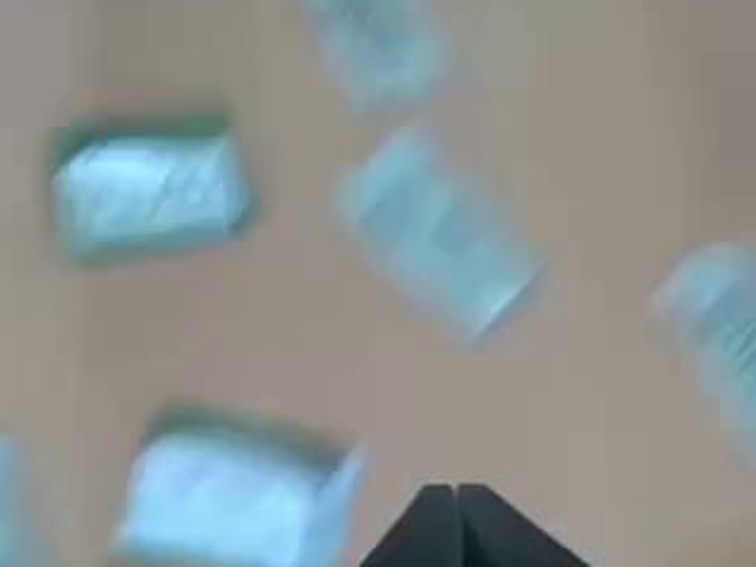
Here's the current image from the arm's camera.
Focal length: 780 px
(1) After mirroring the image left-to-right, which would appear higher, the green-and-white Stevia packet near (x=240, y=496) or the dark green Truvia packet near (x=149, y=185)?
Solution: the dark green Truvia packet
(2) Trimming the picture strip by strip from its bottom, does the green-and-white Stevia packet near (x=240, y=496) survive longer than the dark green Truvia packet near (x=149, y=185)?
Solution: no
